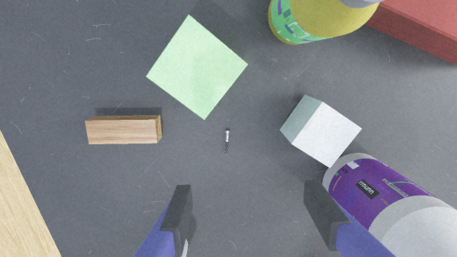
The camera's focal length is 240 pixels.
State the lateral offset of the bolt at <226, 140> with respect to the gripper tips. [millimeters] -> 12 left
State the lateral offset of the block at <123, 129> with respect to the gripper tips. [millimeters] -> 107 left
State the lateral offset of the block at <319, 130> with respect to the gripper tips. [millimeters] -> 65 right
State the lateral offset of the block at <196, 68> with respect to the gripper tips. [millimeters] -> 34 left
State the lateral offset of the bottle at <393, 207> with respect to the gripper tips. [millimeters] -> 107 right
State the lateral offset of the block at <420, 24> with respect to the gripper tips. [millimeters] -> 130 right
